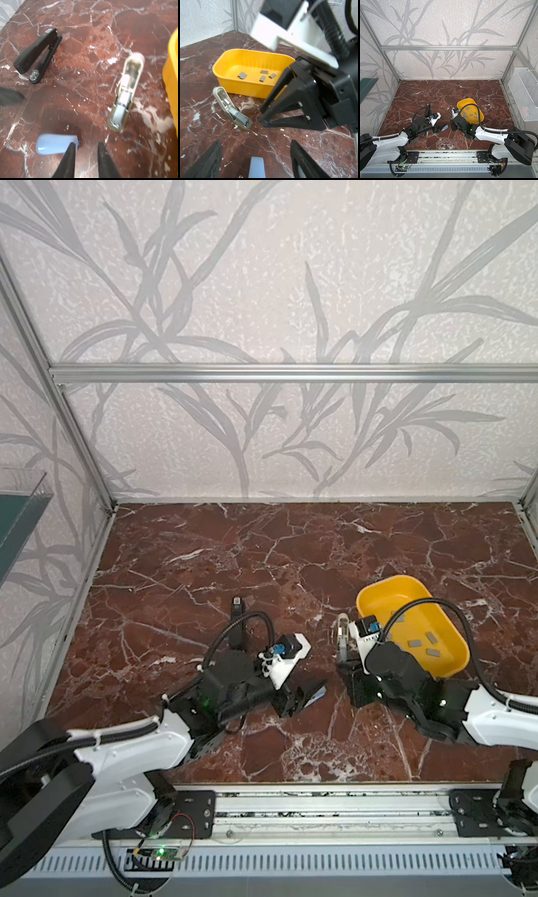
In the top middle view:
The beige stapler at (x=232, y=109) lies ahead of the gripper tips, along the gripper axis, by 127 millimetres.
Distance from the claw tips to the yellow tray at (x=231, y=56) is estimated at 315 millimetres.
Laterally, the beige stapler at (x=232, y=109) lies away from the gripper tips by 51 millimetres left.
